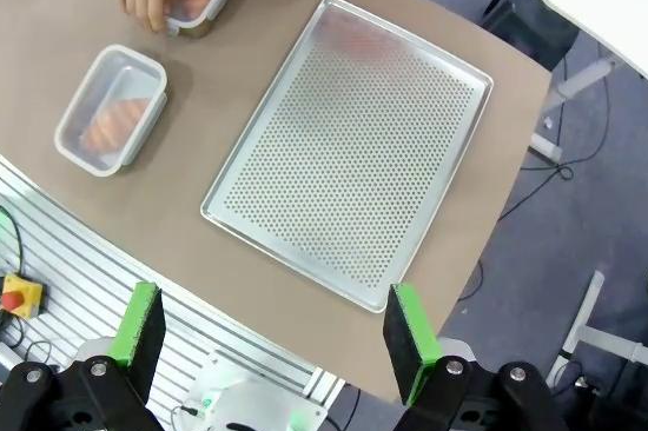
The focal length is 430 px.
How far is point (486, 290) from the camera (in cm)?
141.1
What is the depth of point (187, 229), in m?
0.632
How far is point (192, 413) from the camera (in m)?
0.674
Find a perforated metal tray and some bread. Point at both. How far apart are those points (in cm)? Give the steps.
Perforated metal tray: pixel (335, 178), depth ≈ 62.2 cm
Bread: pixel (108, 131), depth ≈ 61.9 cm
Gap across the image ≈ 35.0 cm
Depth gap = 62.2 − 61.9 = 0.3 cm
Straight-line distance = √(gap across the image² + depth gap²) = √(35.0² + 0.3²) = 35.0 cm
